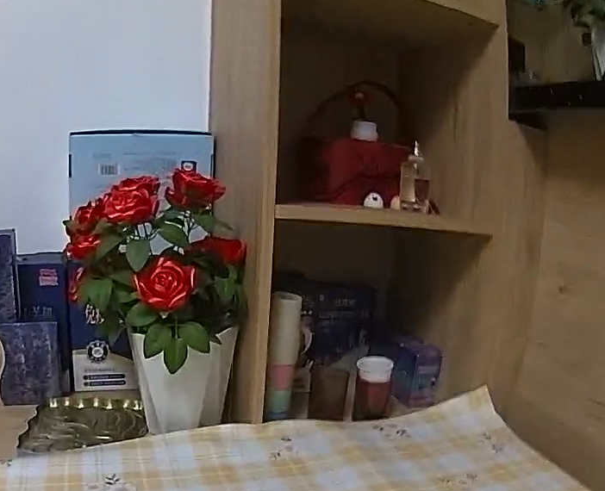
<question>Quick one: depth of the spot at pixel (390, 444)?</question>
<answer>0.810m</answer>
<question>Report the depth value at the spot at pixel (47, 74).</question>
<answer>0.937m</answer>
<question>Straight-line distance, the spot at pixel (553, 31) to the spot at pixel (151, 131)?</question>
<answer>0.975m</answer>
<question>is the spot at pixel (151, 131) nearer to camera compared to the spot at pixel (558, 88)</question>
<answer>no</answer>
